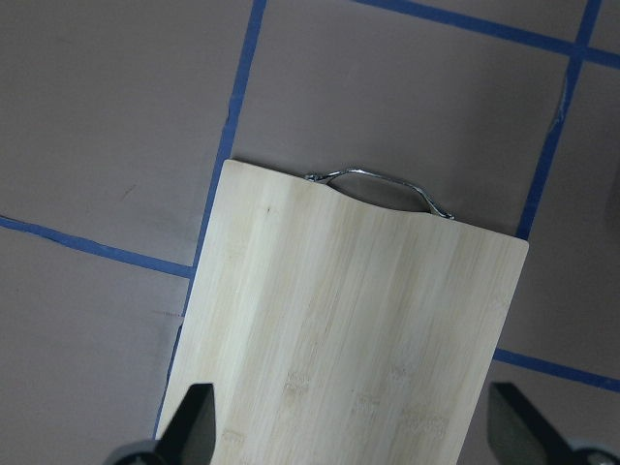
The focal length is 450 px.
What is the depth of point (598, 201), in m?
0.34
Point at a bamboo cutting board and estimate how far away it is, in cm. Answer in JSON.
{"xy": [358, 320], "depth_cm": 34.8}
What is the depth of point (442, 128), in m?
0.34
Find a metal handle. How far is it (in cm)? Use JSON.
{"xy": [395, 180], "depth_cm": 34.8}
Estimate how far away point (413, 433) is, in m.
0.36
